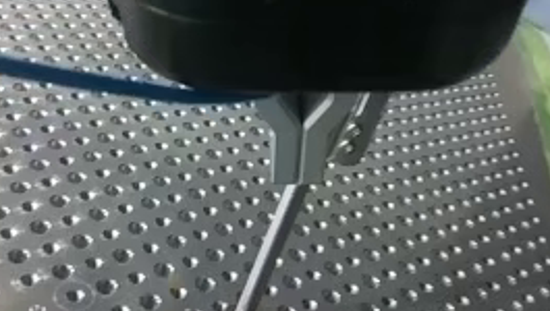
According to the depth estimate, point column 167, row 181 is 34.3 cm from the camera.
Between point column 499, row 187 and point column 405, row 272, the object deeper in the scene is point column 499, row 187.
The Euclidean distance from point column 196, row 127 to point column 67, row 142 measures 8.2 cm.
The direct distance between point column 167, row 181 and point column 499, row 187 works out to 23.7 cm.
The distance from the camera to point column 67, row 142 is 34.1 cm.
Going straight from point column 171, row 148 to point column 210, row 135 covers 3.1 cm.
